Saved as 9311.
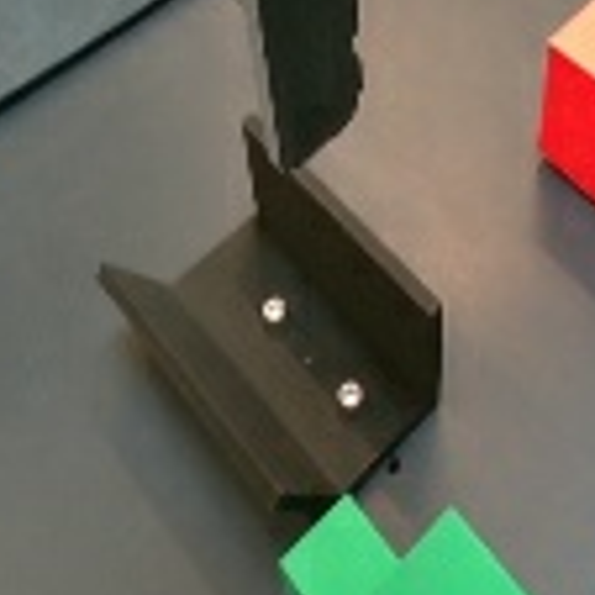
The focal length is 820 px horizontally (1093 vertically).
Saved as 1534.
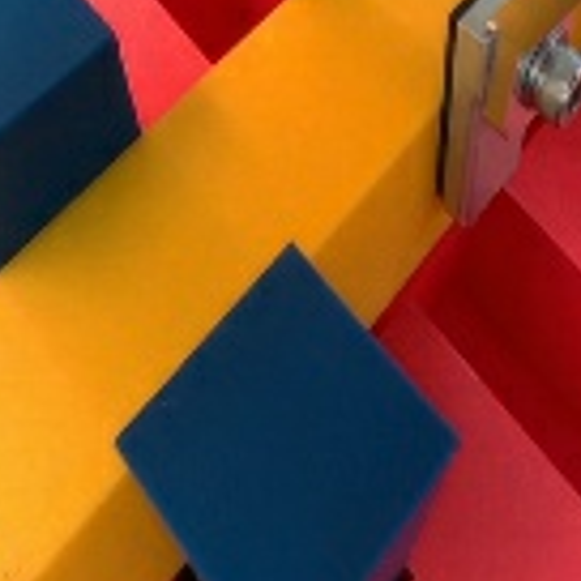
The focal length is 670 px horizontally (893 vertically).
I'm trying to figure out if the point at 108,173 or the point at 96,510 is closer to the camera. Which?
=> point at 96,510
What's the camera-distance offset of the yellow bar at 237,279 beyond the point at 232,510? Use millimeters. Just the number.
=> 20
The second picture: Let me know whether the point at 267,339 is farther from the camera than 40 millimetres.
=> Yes
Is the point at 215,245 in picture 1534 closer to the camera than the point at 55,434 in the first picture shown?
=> Yes
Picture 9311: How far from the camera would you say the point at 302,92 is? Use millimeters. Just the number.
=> 162
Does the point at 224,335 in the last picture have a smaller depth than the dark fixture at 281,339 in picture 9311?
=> Yes
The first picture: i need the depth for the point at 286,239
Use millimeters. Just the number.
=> 395
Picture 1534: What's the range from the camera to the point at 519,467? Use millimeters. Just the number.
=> 140
